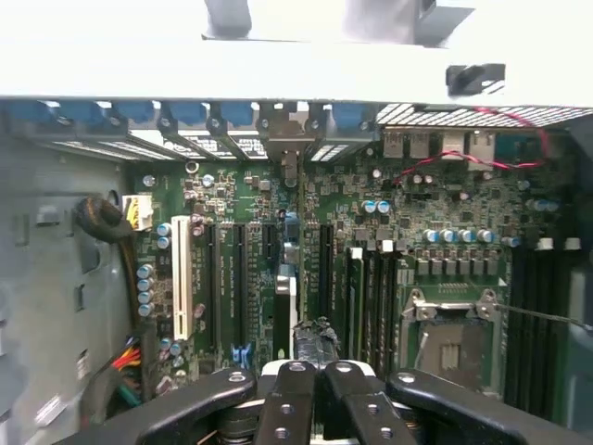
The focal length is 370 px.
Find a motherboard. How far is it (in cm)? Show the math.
Pixel: (365, 254)
Opposite edges: (138, 260), (512, 264)
Size in pixels = sqrt((512 - 138)^2 + (264 - 260)^2) = 374 px
Actual size ≈ 27.5 cm
Distance = focal length * actual size / size in pixels = 370 * 27.5 / 374 = 27.2 cm
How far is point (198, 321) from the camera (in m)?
0.265
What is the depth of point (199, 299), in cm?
26.4
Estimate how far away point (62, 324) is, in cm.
18.8
